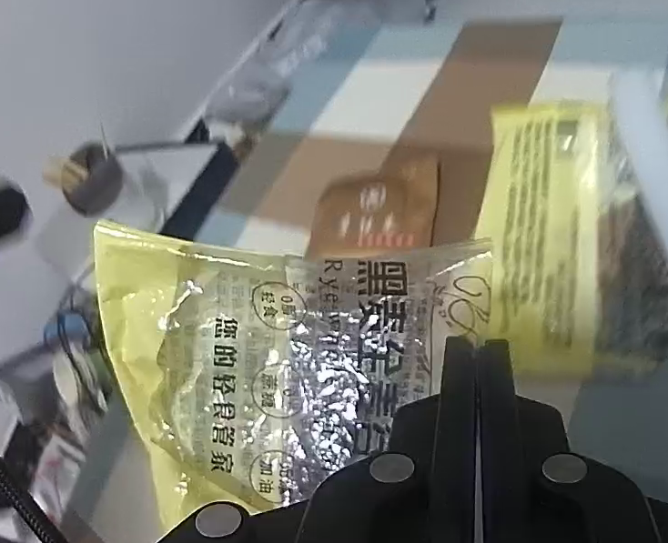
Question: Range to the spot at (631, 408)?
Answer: I'd estimate 161 mm.

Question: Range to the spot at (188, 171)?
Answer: I'd estimate 917 mm.

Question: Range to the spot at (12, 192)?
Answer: I'd estimate 165 mm.

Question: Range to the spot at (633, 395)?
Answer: I'd estimate 163 mm.

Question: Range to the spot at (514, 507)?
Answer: I'd estimate 74 mm.

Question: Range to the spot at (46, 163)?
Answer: I'd estimate 934 mm.

